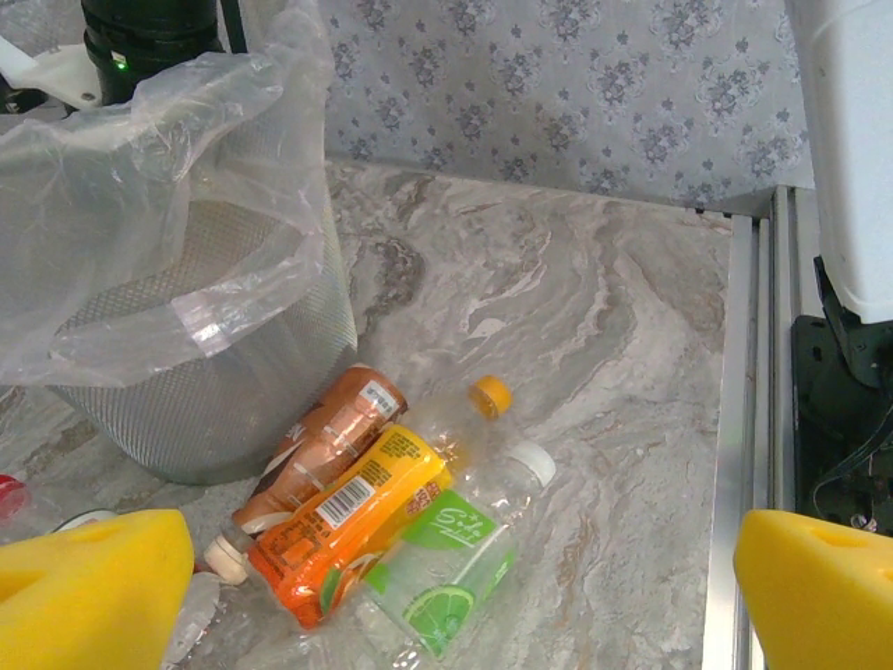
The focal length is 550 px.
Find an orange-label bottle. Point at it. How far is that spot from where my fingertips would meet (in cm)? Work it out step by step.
Where the fingertips would meet: pixel (461, 541), depth: about 9.3 cm
Orange-label bottle: pixel (314, 554), depth: about 31.1 cm
Forward = object depth - fingertip depth = 31.1 - 9.3 = 21.8 cm
Right of the fingertips: about -8.0 cm
Down from the fingertips: about 9.0 cm
Distance = sqrt(forward^2 + right^2 + down^2) = sqrt(21.8^2 + (-8.0)^2 + 9.0^2) = 24.9 cm
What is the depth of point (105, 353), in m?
0.265
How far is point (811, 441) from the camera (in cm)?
39.3
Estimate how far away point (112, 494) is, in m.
0.412
